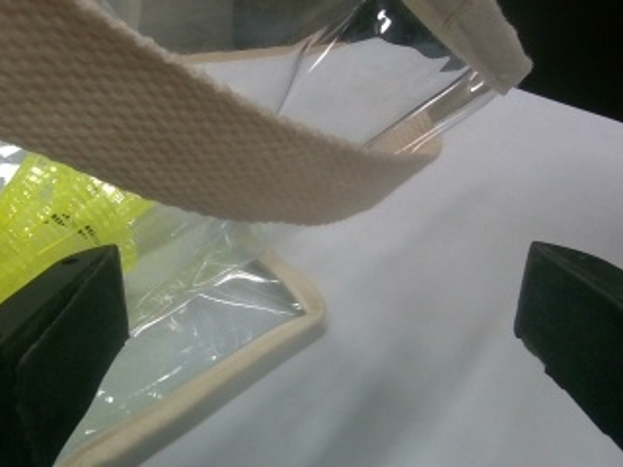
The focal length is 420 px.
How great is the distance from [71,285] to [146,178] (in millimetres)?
24

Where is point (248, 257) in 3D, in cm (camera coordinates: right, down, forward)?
(-3.3, 1.3, 21.7)

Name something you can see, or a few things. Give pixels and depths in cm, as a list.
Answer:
- cream strap (158, 125): 6.1 cm

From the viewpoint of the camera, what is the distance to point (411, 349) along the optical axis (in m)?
0.200

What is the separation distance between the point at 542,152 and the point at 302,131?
416 mm

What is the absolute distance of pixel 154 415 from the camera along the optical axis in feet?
0.462

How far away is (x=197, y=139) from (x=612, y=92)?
0.715m

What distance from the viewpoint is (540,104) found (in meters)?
0.537

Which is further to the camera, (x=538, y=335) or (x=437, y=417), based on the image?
(x=437, y=417)

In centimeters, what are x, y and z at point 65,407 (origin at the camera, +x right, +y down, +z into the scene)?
(-4.1, 2.9, 6.7)

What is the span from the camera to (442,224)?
289mm

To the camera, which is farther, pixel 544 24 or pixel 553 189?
pixel 544 24

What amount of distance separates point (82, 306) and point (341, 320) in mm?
148

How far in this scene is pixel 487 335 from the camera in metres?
0.217

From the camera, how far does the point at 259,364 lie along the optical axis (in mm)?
173

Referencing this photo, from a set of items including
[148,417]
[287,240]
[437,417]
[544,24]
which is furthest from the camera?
[544,24]

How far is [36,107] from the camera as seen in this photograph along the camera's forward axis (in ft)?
0.183

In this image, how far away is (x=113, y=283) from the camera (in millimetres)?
82
